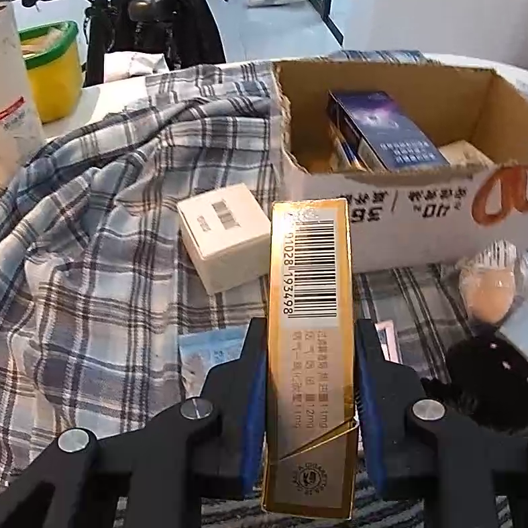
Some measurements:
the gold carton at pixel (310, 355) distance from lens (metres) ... 0.10
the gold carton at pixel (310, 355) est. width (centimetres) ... 2
